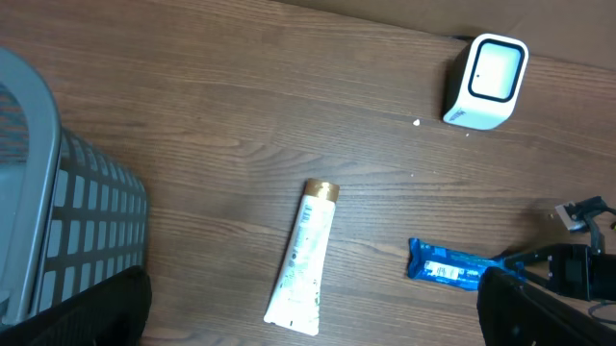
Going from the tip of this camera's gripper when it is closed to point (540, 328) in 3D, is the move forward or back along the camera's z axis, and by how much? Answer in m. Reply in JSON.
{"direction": "back", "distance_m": 0.030}

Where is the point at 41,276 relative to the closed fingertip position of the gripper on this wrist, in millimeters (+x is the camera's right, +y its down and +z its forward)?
(-167, 31, 99)

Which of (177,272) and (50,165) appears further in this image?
(177,272)

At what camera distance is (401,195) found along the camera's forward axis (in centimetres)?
49.4

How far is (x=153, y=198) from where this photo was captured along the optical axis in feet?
1.520

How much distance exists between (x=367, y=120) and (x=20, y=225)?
43.8cm

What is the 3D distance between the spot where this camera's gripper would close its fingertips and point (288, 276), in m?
0.354

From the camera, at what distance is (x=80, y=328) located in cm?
6.6

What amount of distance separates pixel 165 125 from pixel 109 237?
0.745ft

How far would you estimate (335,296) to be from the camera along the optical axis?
1.513 feet

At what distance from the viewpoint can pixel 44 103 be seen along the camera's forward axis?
191mm

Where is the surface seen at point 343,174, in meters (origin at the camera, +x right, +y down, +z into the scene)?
(0.053, 0.000, 0.492)

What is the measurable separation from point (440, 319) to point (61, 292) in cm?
46.8

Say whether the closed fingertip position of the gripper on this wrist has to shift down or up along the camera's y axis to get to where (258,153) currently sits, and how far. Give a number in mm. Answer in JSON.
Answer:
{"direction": "up", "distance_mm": 66}

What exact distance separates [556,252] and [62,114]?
731 millimetres

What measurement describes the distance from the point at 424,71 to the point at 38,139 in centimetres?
52.5

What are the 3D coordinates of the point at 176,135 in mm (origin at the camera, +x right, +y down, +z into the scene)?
(-205, -59, 482)

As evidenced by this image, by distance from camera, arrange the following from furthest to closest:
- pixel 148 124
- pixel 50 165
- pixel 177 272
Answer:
pixel 148 124 → pixel 177 272 → pixel 50 165

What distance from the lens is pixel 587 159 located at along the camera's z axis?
53.1cm

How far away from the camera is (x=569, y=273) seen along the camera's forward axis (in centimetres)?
38.2

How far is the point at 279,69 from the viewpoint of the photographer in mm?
514

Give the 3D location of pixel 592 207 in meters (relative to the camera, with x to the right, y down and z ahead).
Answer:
(0.376, 0.044, 0.411)

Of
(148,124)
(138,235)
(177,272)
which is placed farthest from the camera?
(148,124)

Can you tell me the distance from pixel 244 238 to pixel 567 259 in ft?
1.402

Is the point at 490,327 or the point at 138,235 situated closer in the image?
the point at 490,327

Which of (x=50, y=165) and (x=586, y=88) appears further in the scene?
(x=586, y=88)

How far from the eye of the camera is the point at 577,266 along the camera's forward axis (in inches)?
14.83
